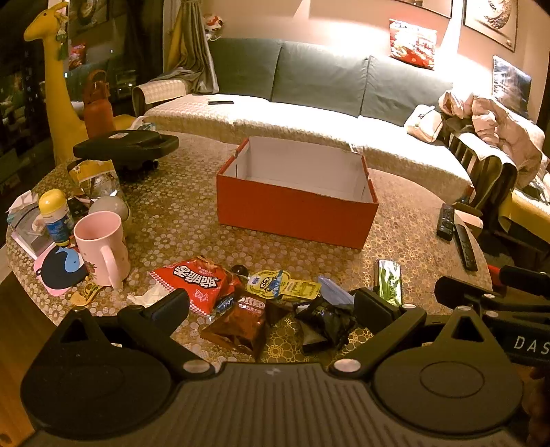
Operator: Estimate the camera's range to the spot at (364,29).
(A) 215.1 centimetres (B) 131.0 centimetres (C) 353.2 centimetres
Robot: B
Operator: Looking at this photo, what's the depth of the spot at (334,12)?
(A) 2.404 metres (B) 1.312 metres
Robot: B
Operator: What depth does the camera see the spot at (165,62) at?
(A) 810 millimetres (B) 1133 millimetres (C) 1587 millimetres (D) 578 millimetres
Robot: C
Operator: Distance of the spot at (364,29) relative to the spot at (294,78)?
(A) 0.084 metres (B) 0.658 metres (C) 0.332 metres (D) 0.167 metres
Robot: B
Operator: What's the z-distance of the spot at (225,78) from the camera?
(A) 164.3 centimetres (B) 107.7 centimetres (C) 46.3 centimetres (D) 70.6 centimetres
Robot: A
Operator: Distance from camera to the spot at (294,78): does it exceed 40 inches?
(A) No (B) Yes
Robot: B
